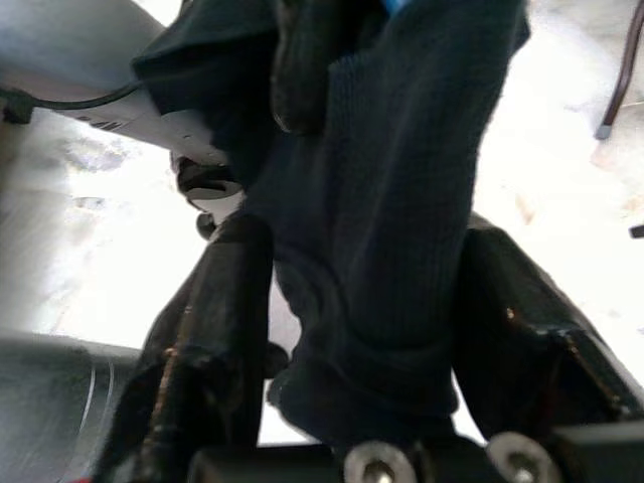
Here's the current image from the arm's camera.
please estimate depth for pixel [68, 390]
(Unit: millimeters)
207 mm.

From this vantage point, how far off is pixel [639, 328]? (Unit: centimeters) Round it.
69 cm.

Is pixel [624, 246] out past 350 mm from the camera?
Yep.

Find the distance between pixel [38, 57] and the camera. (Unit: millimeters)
229 mm.

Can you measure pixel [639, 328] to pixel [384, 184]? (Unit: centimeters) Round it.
84 cm.

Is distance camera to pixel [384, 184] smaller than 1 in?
Nope.

